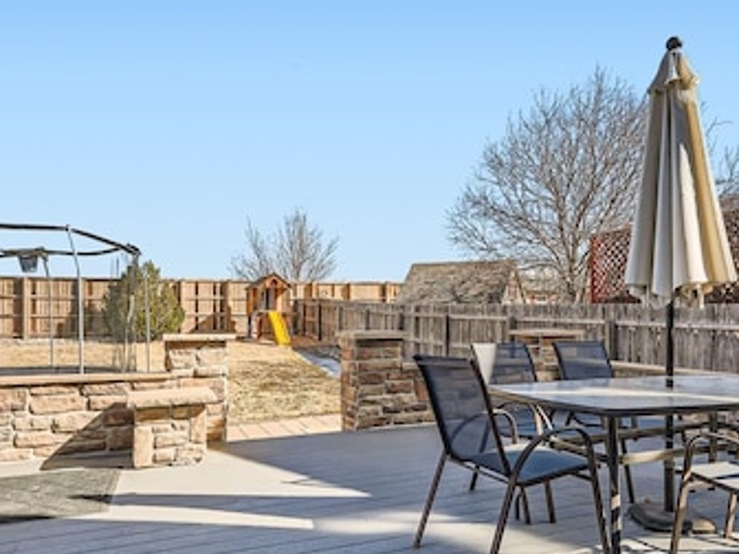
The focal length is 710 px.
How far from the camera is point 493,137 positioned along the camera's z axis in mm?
15767

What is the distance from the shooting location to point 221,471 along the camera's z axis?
4.99 m

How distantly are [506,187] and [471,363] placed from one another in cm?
1256

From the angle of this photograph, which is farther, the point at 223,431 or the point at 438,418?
the point at 223,431

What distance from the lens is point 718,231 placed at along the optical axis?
360 centimetres

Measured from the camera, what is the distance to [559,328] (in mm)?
7617

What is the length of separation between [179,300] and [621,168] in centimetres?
1211

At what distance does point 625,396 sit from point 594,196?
1160 cm

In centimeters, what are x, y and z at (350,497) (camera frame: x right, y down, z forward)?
(-11, 133, 422)

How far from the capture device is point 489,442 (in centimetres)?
328

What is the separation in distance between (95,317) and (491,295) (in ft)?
27.9

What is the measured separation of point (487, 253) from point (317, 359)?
447 cm

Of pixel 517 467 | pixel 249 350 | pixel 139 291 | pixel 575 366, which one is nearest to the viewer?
pixel 517 467

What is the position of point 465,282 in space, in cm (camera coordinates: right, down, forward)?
(214, 13, 1577)

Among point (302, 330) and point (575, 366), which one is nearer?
point (575, 366)

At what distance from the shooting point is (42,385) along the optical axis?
5446 millimetres

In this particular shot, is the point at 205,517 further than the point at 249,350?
No

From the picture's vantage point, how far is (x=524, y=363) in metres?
4.51

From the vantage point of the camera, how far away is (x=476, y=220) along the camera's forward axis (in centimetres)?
1585

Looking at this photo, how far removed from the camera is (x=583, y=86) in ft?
49.1

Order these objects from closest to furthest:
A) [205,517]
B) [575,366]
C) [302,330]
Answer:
[205,517]
[575,366]
[302,330]

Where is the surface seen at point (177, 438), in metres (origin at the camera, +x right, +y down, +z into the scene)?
(-1.41, 1.19, 5.21)

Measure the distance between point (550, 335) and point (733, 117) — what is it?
11.1 metres
